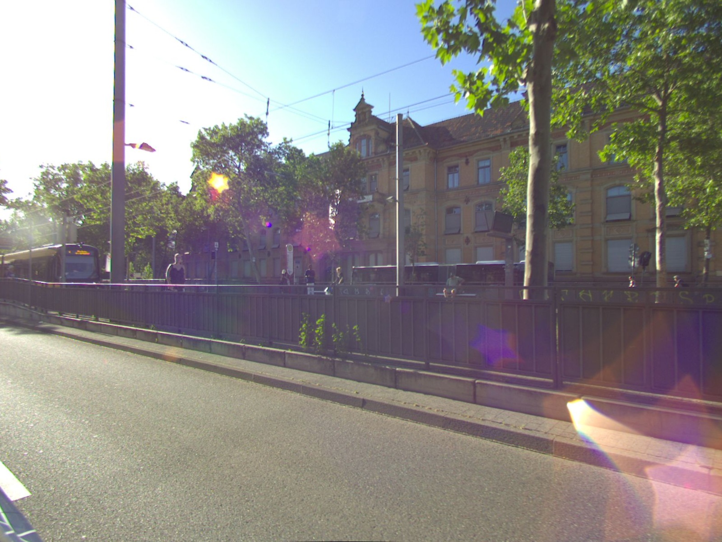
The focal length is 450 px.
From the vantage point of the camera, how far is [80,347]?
960 cm

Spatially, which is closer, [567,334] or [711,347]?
[711,347]

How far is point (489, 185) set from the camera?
42.0m

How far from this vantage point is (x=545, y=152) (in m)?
5.06

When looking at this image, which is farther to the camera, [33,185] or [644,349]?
[33,185]

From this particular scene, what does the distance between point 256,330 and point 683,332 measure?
18.0 feet

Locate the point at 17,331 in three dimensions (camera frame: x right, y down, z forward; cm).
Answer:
(-1002, 171, 1284)

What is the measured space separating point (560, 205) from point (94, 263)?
28605 mm

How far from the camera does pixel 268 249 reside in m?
62.4

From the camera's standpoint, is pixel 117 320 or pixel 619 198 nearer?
pixel 117 320

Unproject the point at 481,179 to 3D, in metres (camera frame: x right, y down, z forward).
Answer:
(11.88, -8.82, 44.82)

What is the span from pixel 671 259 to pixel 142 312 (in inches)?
1432

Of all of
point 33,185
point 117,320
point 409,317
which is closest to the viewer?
point 409,317

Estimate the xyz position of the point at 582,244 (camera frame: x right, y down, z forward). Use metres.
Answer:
(17.89, -2.08, 36.92)

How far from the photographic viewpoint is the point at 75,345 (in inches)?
390

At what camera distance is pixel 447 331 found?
496cm

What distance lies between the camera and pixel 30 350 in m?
9.42

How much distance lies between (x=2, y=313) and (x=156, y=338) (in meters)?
12.9

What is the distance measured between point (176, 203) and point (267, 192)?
18.6 metres

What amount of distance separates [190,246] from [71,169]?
28.6m

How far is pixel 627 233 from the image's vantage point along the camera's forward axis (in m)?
35.2

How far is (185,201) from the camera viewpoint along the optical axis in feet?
173

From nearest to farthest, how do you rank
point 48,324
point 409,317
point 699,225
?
1. point 409,317
2. point 48,324
3. point 699,225
